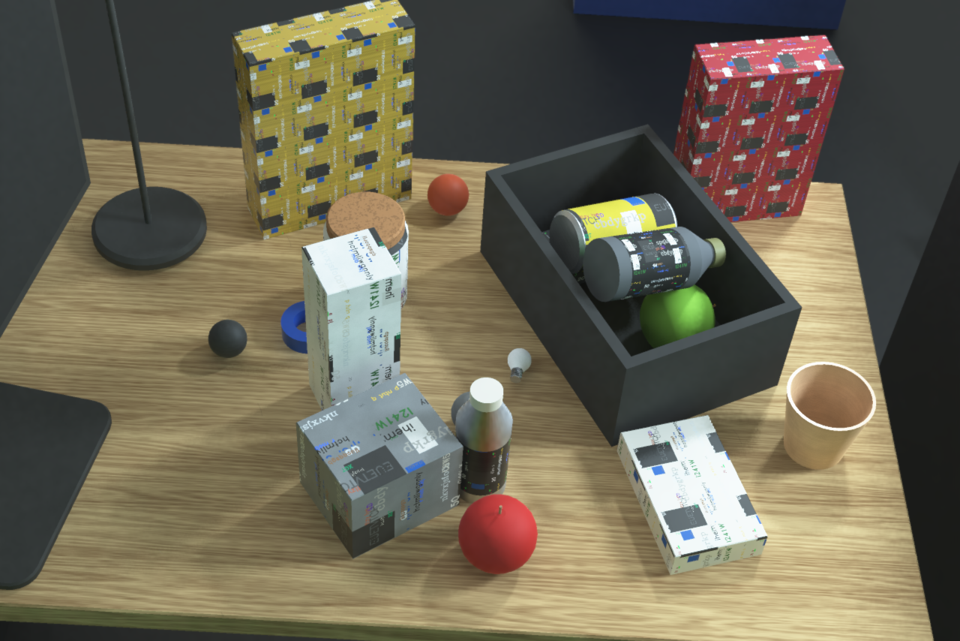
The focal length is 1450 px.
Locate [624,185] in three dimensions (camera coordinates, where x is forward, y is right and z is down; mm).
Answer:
(1642, 163, -153)

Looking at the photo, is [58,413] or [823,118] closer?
[58,413]

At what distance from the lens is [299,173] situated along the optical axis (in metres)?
1.575

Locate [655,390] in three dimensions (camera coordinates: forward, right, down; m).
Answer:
(1.414, 0.171, 0.068)

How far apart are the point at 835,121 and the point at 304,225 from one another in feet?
5.629

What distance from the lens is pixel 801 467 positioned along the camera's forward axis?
1447mm

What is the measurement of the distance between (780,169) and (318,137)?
51.7 cm

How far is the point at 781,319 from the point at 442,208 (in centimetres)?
41.8

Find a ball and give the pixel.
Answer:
(227,338)

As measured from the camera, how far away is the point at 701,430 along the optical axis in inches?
56.35

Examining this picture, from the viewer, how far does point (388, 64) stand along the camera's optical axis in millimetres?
1521

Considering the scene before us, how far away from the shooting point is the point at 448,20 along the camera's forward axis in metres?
3.205

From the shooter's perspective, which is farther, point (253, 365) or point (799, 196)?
point (799, 196)

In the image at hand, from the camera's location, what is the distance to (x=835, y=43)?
3219mm

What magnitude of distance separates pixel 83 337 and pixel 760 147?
756 mm

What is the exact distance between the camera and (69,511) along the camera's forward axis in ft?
4.473

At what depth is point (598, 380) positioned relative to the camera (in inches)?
56.41
